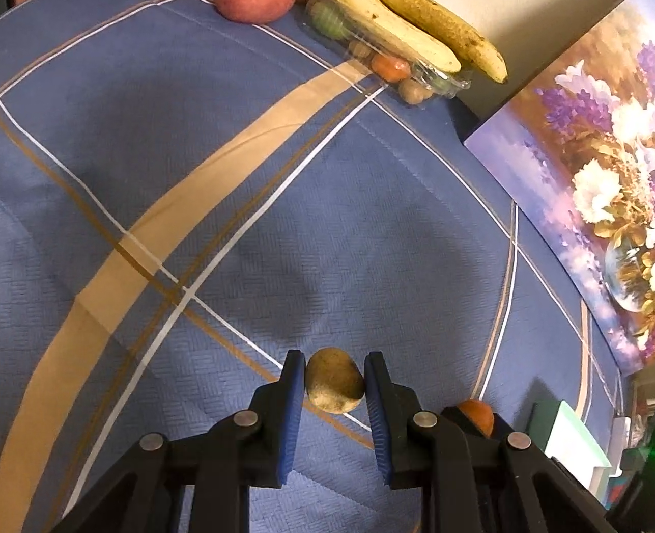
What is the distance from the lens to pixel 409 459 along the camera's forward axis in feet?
0.206

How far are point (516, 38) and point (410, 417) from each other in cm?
40.2

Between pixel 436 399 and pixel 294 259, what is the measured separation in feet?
0.412

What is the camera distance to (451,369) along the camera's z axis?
192mm

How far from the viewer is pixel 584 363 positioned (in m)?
0.291

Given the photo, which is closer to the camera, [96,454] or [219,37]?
[96,454]

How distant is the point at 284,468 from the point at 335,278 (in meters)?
0.119

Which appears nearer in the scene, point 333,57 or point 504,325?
point 504,325

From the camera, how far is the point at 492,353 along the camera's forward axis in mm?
214

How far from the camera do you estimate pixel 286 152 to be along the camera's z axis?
188mm

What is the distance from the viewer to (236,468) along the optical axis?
56 millimetres

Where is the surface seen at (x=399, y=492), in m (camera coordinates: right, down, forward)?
(0.044, 0.136, 0.149)

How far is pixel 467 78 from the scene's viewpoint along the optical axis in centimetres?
25.2

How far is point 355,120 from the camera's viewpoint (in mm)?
227

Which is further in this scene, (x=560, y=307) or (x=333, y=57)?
(x=560, y=307)

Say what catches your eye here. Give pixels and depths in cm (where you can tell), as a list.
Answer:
- small brown-yellow fruit (334, 380): 10.7 cm
- flower painting (631, 163)

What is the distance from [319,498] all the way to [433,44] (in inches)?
14.11

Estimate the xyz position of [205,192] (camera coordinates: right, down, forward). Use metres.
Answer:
(-0.066, -0.040, 0.157)
